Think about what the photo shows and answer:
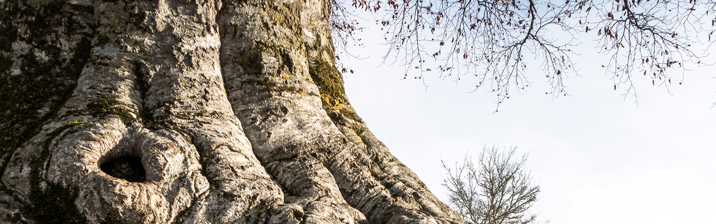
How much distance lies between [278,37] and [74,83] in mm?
1388

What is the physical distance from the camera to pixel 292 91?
11.1 feet

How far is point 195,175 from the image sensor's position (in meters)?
2.55

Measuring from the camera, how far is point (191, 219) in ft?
7.96

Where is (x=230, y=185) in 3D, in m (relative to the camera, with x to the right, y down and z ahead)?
(-0.69, 0.40, 2.56)

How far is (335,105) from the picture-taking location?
12.2 ft

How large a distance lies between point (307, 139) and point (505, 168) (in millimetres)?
13668

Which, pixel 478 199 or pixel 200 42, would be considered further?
pixel 478 199

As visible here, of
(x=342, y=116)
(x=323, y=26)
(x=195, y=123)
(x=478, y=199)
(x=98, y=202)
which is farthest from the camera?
(x=478, y=199)

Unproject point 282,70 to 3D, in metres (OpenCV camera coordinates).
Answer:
(-0.55, -0.30, 3.47)

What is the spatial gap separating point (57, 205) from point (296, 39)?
2019 mm

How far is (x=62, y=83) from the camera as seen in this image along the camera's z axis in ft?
10.1

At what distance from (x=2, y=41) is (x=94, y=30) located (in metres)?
0.58

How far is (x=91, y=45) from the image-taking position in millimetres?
3230

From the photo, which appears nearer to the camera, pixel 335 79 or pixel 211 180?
pixel 211 180

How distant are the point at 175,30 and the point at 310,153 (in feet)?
4.19

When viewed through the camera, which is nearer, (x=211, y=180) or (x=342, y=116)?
(x=211, y=180)

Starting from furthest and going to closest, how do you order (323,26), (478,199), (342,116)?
(478,199) > (323,26) > (342,116)

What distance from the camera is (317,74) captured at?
3808 mm

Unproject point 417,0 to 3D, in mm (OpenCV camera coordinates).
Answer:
(854, -1602, 6762)

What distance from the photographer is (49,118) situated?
280cm

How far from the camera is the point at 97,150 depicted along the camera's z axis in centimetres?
250

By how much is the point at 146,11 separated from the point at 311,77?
1.24m
